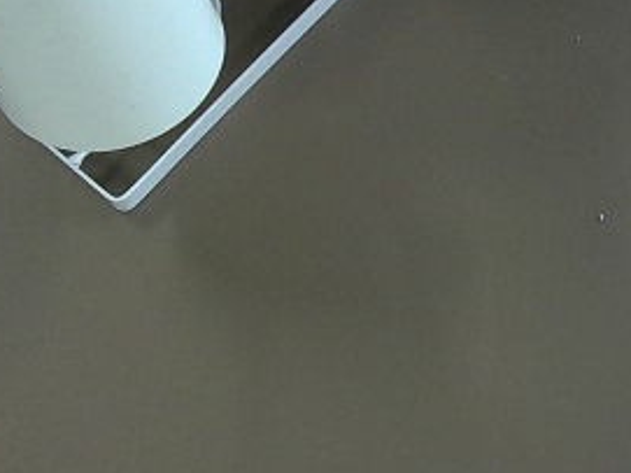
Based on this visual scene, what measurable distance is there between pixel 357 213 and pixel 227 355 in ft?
0.24

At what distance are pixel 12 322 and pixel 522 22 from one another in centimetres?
23.4

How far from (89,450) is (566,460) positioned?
0.17 metres

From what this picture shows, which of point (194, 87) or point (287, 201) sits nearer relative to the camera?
point (194, 87)

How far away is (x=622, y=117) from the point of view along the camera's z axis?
0.43m

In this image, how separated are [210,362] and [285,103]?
10.7 cm

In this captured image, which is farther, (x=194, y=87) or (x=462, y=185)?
(x=462, y=185)

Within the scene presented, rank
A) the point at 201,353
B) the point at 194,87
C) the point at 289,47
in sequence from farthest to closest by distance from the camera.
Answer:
the point at 289,47 → the point at 201,353 → the point at 194,87

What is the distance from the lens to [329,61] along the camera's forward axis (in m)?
0.44

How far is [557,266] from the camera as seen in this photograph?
41.5 cm

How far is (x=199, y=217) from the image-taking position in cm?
42.6

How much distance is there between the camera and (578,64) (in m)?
0.44

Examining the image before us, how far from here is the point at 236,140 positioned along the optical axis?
17.07 inches

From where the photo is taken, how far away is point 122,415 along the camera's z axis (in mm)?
408

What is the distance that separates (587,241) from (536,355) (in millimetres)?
50

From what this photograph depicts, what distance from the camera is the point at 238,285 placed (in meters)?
0.42

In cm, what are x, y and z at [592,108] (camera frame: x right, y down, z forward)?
(11.2, -5.2, 43.1)

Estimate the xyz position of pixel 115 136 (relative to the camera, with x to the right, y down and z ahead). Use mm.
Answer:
(-61, -31, 341)

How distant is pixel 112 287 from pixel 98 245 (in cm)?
1.8

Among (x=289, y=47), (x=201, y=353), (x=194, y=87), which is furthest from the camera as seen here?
(x=289, y=47)

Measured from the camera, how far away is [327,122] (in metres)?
0.43

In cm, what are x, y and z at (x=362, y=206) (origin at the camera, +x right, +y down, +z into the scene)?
(1.8, -1.2, 42.5)
